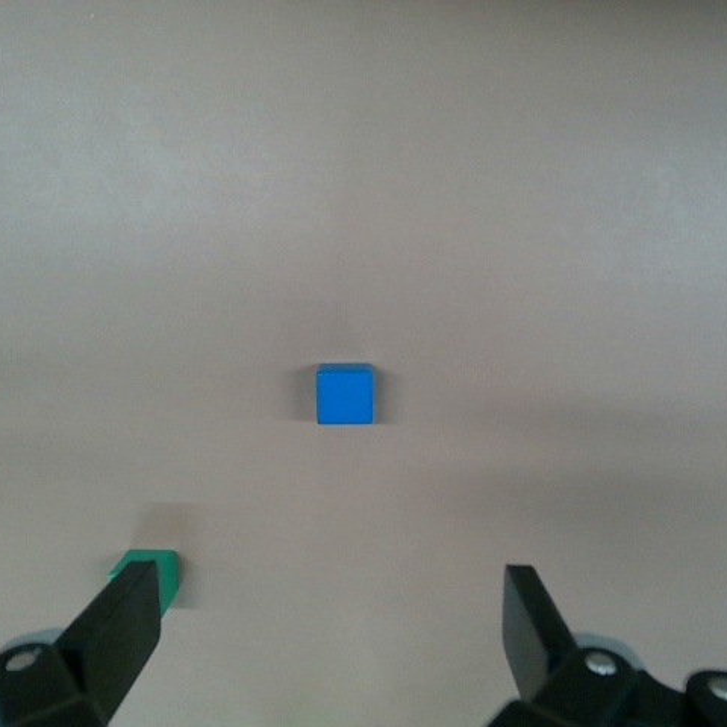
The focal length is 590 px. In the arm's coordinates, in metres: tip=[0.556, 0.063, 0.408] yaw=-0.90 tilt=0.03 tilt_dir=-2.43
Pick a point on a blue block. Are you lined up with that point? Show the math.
Blue block: pixel (344, 385)
Spot straight below the gripper: (359, 371)
Error right in the image ≈ -0.014 m
Error up in the image ≈ -0.012 m
Image right, in the arm's axes = (cos(yaw), sin(yaw)) = (cos(-0.90), sin(-0.90)) = (0.622, -0.783)
Image up, in the arm's axes = (-sin(yaw), cos(yaw)) = (0.783, 0.622)
Move = error right × image right + error up × image up = -0.014 × (0.622, -0.783) + (-0.012) × (0.783, 0.622) = (-0.018, 0.003) m
Target = tip + move = (0.556, 0.063) + (-0.018, 0.003) = (0.538, 0.066) m
Distance to move = √((-0.018)² + 0.003²) = 0.018 m
Lined up (within 0.02 m)? 0.018 < 0.02, so yes
